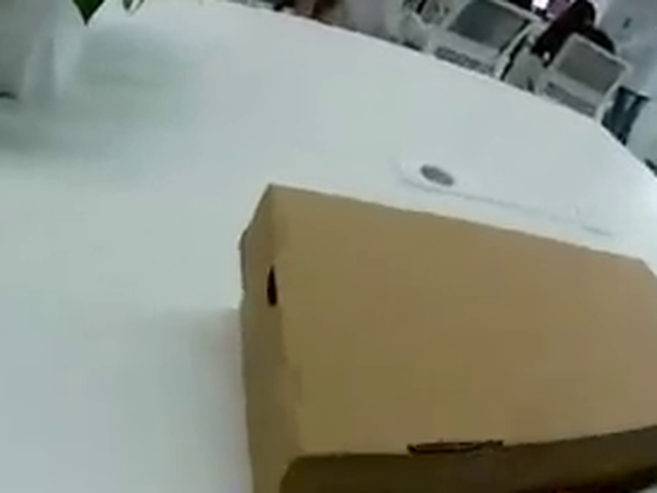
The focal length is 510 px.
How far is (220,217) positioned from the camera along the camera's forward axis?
38.4 centimetres

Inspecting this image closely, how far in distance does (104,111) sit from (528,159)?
581mm

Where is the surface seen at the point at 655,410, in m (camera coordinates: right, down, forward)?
(0.161, 0.081, 0.205)

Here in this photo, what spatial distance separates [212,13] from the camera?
844mm

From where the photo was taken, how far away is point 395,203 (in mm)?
479

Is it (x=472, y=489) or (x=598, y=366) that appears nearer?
(x=472, y=489)

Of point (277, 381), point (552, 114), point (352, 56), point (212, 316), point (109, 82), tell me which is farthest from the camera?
point (552, 114)

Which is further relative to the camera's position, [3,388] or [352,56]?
[352,56]

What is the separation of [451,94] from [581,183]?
0.280 meters

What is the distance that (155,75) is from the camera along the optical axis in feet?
1.825

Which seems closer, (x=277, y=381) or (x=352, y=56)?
(x=277, y=381)

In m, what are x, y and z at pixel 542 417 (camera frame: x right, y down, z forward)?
(0.086, 0.070, 0.185)

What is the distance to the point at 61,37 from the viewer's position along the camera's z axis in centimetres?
42.9

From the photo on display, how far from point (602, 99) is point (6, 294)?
3.399 meters

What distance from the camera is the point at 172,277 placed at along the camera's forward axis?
0.319 meters

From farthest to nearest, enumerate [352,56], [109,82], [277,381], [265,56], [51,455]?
[352,56] → [265,56] → [109,82] → [51,455] → [277,381]

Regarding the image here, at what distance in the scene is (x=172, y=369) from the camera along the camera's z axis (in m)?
0.266

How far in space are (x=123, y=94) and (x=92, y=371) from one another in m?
0.351

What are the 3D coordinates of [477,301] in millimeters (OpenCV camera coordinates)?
(70, 26, 229)

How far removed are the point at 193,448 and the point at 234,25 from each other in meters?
0.762

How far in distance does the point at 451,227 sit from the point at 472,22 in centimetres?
246.3

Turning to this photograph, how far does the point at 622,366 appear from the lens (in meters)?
0.224

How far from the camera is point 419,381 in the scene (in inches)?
7.31
